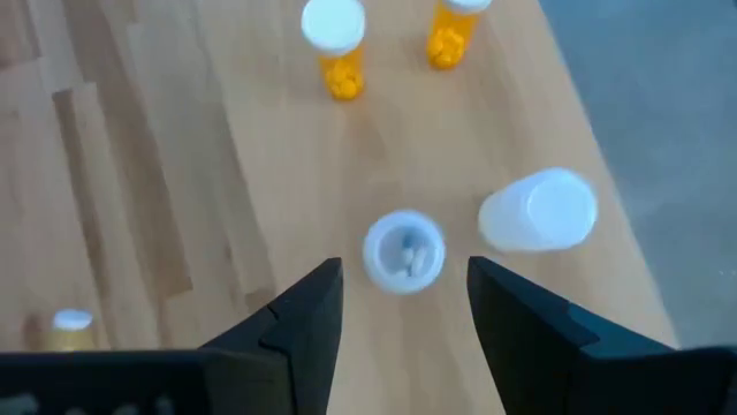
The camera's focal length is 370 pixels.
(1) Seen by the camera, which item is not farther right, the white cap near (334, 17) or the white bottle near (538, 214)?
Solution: the white cap
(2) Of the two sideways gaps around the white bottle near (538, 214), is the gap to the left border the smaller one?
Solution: no
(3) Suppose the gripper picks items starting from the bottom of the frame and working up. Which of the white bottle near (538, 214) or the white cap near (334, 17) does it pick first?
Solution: the white bottle
